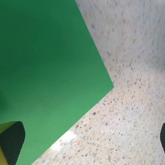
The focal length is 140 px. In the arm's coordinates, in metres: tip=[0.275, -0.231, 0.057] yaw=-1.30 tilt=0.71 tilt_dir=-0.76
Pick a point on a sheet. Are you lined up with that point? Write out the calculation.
Sheet: at (28, 62)
Going straight down, the gripper lands at: (61, 108)
Gap right in the picture ~ -0.027 m
Gap up in the picture ~ 0.043 m
Picture right, in the arm's axes = (cos(yaw), sin(yaw)) = (cos(-1.30), sin(-1.30)) = (0.267, -0.964)
Picture up, in the arm's axes = (-sin(yaw), cos(yaw)) = (0.964, 0.267)
Move = gap right * picture right + gap up * picture up = -0.027 * (0.267, -0.964) + 0.043 * (0.964, 0.267) = (0.034, 0.038) m
Goal = tip + move = (0.275, -0.231) + (0.034, 0.038) = (0.309, -0.193) m
Length of the move = sqrt(0.034**2 + 0.038**2) = 0.051 m
Lined up (within 0.02 m)? 0.051 >= 0.02, so no
